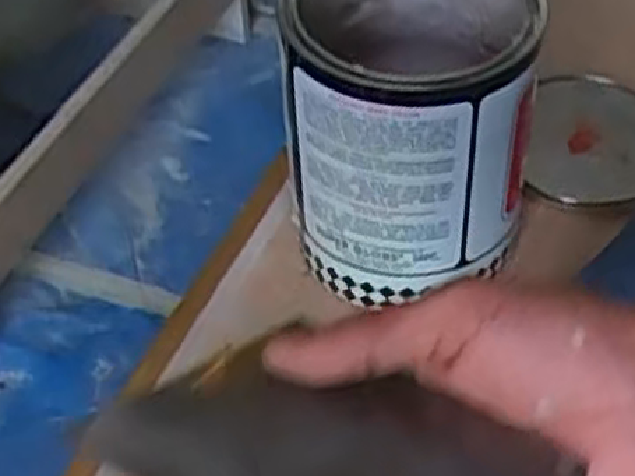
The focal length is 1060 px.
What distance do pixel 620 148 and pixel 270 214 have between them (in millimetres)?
281

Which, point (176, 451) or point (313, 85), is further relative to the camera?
point (313, 85)

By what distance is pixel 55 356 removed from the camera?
45.99 inches

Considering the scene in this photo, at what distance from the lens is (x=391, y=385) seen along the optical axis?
0.34 m

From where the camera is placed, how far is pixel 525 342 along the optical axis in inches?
12.64

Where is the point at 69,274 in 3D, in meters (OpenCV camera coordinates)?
(-0.280, 0.042, 1.244)

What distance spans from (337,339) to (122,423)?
69 mm

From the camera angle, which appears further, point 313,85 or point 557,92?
point 557,92

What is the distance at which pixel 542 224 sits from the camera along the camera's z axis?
31.49 inches

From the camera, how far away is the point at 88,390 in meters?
1.14

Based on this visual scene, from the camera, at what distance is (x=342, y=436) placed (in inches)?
12.56

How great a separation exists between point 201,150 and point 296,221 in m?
0.66

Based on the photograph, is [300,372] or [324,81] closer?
[300,372]

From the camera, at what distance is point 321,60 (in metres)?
0.61

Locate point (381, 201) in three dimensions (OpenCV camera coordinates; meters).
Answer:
(0.040, -0.022, 0.647)

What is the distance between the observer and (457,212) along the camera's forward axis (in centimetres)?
65.8

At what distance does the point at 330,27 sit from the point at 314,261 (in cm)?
16.0

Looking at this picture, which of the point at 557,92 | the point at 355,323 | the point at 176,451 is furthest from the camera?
the point at 557,92

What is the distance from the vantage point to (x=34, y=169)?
110.8cm

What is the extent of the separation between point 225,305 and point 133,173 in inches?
24.50

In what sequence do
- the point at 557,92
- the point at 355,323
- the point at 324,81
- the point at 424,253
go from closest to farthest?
the point at 355,323 → the point at 324,81 → the point at 424,253 → the point at 557,92

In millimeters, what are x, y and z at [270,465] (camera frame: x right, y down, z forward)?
(-13, 65, 304)

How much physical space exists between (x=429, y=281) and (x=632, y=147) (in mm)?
233
